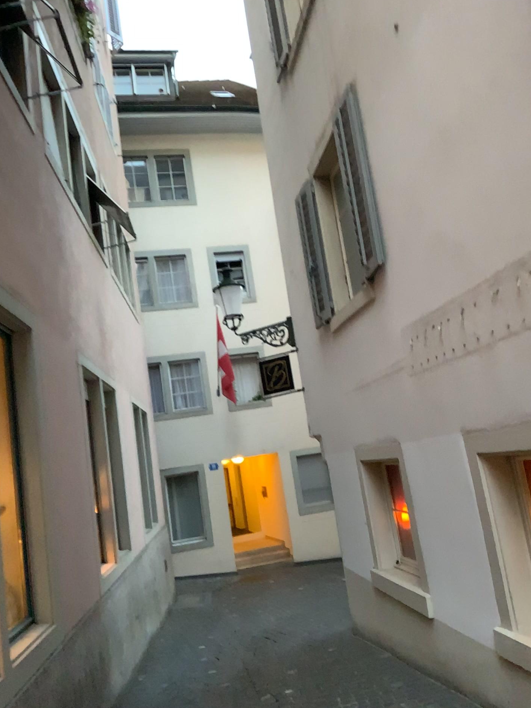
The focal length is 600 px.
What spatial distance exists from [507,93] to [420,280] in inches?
56.5

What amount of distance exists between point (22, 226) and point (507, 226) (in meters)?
3.36

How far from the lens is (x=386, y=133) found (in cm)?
440

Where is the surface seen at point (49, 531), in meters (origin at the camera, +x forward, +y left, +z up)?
(4.19, 1.49, -1.23)

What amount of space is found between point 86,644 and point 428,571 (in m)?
2.63

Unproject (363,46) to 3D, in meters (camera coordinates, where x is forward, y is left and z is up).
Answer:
(4.72, -0.77, 2.42)

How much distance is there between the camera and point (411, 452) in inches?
182

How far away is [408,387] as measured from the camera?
4.49 m

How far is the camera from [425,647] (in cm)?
473

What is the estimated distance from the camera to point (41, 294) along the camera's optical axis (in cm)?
474

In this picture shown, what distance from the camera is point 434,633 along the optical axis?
456 cm

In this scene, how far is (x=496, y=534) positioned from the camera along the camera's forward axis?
359 centimetres

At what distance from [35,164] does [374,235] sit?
281 centimetres

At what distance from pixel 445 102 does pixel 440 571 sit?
3177 millimetres

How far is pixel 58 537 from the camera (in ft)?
14.2

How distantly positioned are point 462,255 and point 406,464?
76.2 inches

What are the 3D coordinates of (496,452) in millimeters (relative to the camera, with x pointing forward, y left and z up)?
(3503, -1340, -573)

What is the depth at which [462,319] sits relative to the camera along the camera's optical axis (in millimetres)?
3593

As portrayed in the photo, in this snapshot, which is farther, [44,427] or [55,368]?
[55,368]
